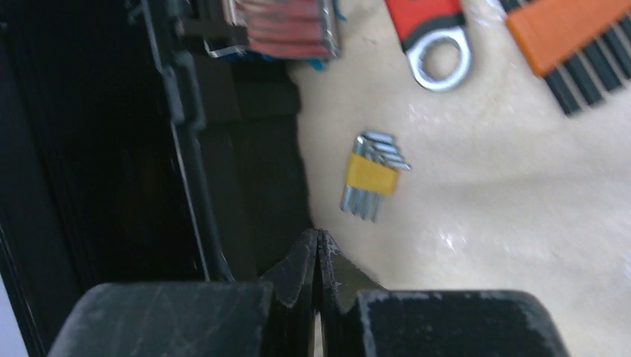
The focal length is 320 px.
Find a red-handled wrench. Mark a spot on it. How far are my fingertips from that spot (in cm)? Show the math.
Where the fingertips would meet: pixel (317, 240), depth ≈ 14.8 cm
Red-handled wrench: pixel (428, 20), depth ≈ 16.2 cm
Forward = object depth − fingertip depth = 16.2 − 14.8 = 1.4 cm
Right of the fingertips ≈ 5.6 cm
Down from the fingertips ≈ -10.8 cm
Distance = √(forward² + right² + down²) = √(1.4² + 5.6² + (-10.8)²) = 12.2 cm
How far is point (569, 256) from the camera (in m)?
0.160
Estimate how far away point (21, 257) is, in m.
0.206
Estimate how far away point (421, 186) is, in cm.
19.7
